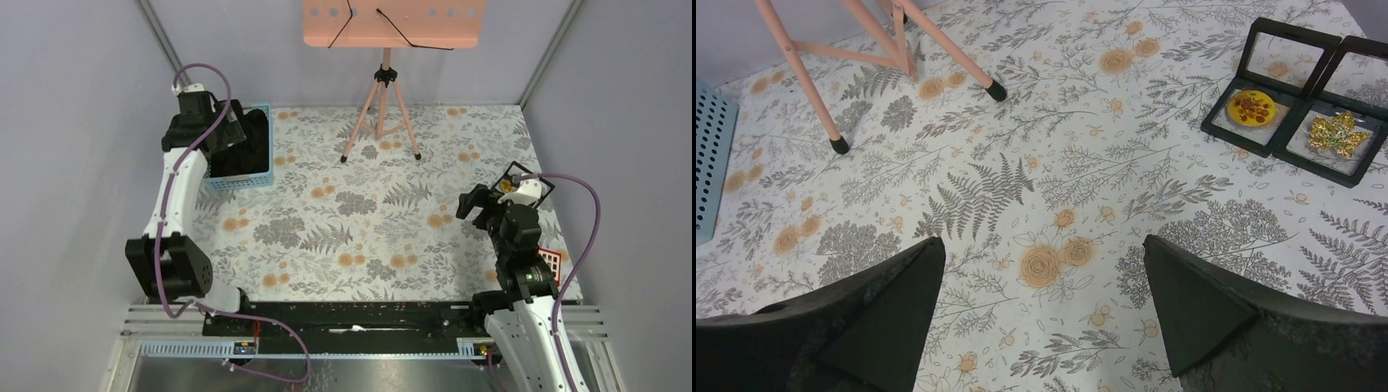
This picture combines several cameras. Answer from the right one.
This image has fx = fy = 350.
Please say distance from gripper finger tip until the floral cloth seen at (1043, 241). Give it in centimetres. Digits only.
22
